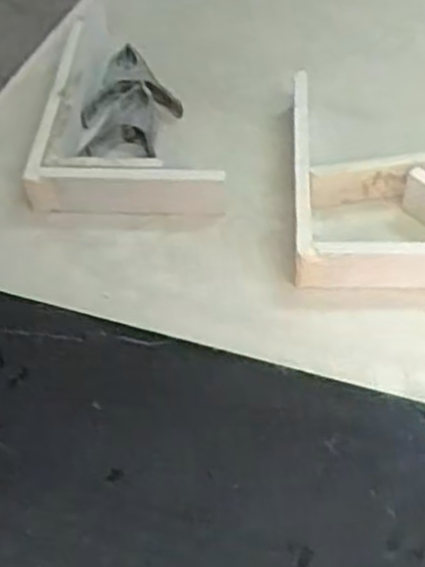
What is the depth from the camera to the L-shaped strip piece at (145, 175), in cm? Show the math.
Opposite edges: (22, 175), (225, 175)
Real size across the line of sight ≈ 24.5 cm
Size in pixels = 225 − 22 = 203 px
Focal length ≈ 780 px
Depth = focal length × real size ÷ size in pixels = 780 × 24.5 ÷ 203 = 94.1 cm
